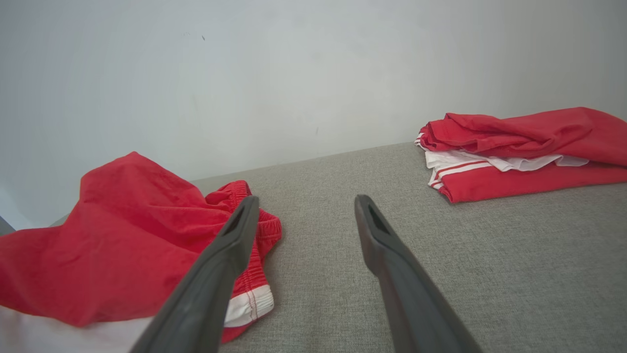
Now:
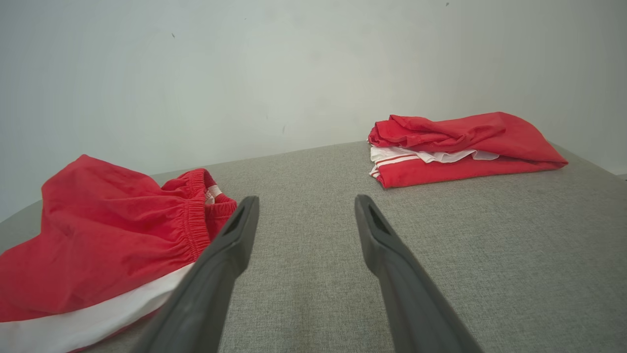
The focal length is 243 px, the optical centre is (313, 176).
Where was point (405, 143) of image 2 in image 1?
[472, 147]
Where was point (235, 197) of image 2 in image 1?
[273, 211]
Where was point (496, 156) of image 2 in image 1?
[585, 161]
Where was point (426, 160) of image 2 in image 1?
[502, 169]
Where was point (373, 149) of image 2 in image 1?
[428, 153]
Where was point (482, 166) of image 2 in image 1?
[571, 175]
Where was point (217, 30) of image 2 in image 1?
[248, 29]
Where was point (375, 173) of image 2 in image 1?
[436, 184]
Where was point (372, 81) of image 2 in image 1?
[415, 75]
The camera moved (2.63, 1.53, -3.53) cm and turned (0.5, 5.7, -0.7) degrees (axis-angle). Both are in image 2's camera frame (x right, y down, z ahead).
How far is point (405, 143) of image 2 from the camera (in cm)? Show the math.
Match in image 1: (472, 147)
Lens distortion: small
Corrected for the turn = (472, 147) rotated by (-0.5, -5.7, 0.7) degrees = (440, 152)
Parallax in x = 440 - 405 = 35 px
Pixels from centre = 440 - 313 = 127 px
Depth = (focal length * move right - pixels from centre * move ahead) / parallax = (243 * 2.63 - 127 * (-3.53)) / 35 = (639.09 - (-448.31)) / 35 = 1087.4 / 35 = 31.1 cm
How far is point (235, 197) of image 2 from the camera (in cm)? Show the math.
Match in image 1: (273, 211)
Lens distortion: small
Corrected for the turn = (273, 211) rotated by (-0.5, -5.7, 0.7) degrees = (247, 213)
Parallax in y = 213 - 197 = 16 px
Pixels from centre = 213 - 176 = 37 px
Depth = (focal length * move down - pixels from centre * move ahead) / parallax = (243 * 1.53 - 37 * (-3.53)) / 16 = (371.79 - (-130.61)) / 16 = 502.4 / 16 = 31.4 cm
